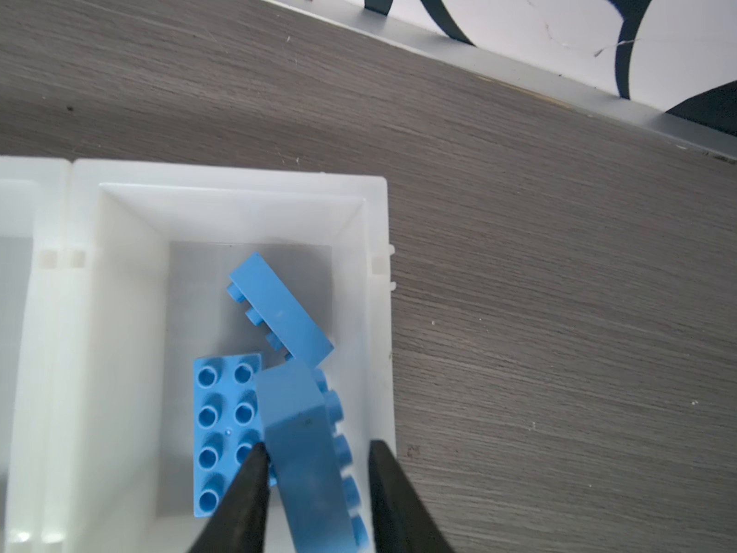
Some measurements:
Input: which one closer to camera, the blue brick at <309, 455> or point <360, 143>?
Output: the blue brick at <309, 455>
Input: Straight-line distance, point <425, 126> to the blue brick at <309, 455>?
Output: 225 mm
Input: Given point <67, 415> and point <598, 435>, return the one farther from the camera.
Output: point <598, 435>
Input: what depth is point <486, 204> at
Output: 243 mm
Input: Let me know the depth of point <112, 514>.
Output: 106 mm
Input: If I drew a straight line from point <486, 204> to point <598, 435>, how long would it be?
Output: 169 mm
